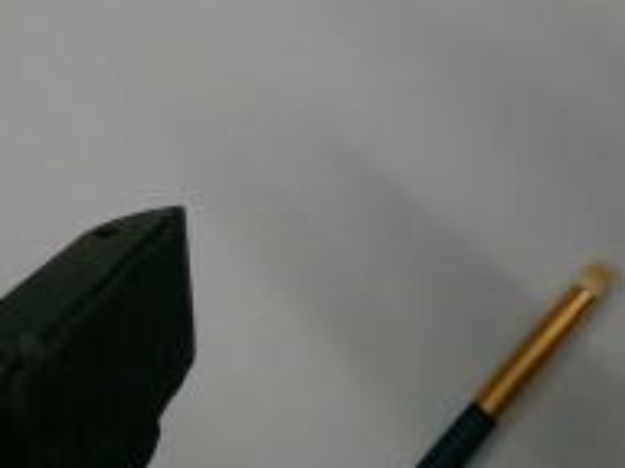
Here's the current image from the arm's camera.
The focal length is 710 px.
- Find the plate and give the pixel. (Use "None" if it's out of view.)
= None
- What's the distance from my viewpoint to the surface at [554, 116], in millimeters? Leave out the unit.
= 174
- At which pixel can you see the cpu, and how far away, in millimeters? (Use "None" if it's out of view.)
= None
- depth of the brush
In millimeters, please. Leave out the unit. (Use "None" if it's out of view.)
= 162
